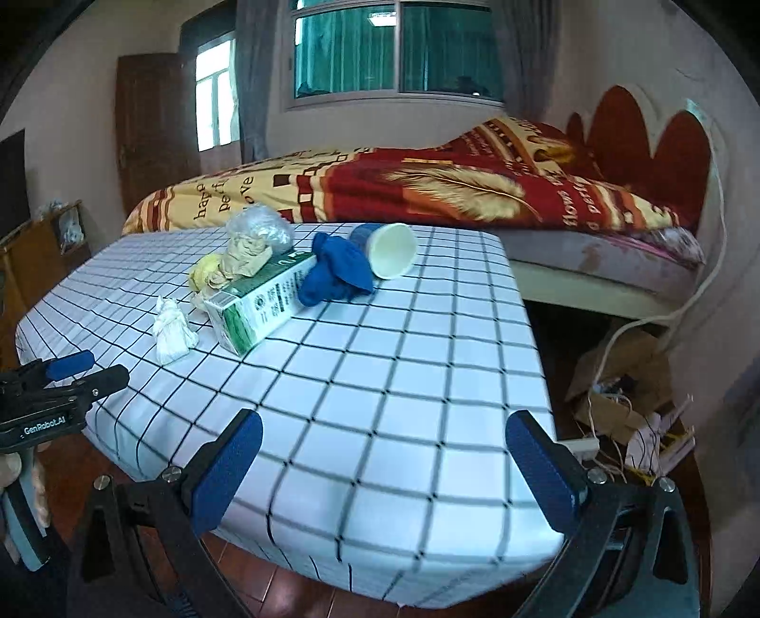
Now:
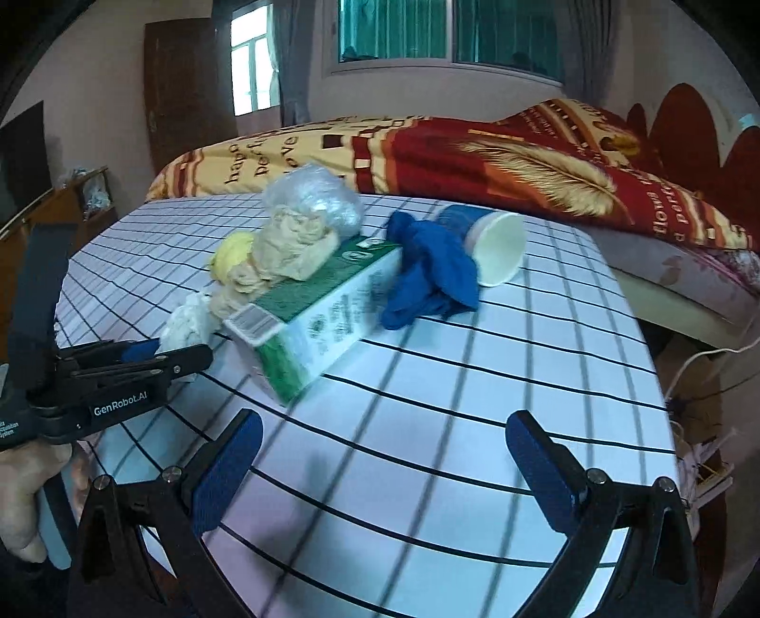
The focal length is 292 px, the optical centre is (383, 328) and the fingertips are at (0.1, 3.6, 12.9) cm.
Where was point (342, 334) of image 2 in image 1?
[278, 311]
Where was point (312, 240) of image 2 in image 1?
[257, 253]
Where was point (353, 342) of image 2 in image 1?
[286, 318]
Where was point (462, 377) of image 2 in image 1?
[355, 332]
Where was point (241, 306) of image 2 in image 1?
[214, 294]
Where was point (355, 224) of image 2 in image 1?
[287, 242]
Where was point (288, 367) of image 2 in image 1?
[242, 327]
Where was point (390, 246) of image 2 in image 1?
[308, 254]
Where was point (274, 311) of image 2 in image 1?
[233, 293]
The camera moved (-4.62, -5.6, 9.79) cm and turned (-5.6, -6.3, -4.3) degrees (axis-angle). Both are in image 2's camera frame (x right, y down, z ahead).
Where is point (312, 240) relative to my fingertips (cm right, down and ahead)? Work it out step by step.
Match in image 1: (257, 253)
Lens distortion: too large to triangulate
Estimated depth ≈ 17.5 cm
Right of the camera ≈ -4.5 cm
Down from the camera ≈ -5.5 cm
From the fingertips = (right, down, depth) − fingertips = (-4.5, -5.5, 17.5) − (0.1, 3.6, 12.9) = (-4.6, -9.1, 4.6) cm
Is that point where the fingertips would close? no
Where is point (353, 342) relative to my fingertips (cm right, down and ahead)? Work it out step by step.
Match in image 1: (286, 318)
Lens distortion: small
With the camera's turn undone = (286, 318) rotated by (5.6, 6.3, 4.3) degrees = (322, 284)
Shift in y = 284 − 342 = -58 px
Pixels from centre = 284 − 328 = -44 px
Depth = (focal length × move down − pixels from centre × move ahead) / shift = (292 × (-5.6) − (-44) × 9.79) / (-58) = (-1635.2 − (-430.76)) / (-58) = -1204.44 / (-58) = 20.8 cm
Right of the camera = (x − centre x) × depth / focal length = (353 − 383) × 20.8 / 292 = -2.1 cm
Down from the camera = (y − centre y) × depth / focal length = (342 − 328) × 20.8 / 292 = 1.0 cm
From the fingertips = (right, down, depth) − fingertips = (-2.1, 1.0, 20.8) − (0.1, 3.6, 12.9) = (-2.2, -2.6, 7.9) cm
Is that point where the fingertips would close? no
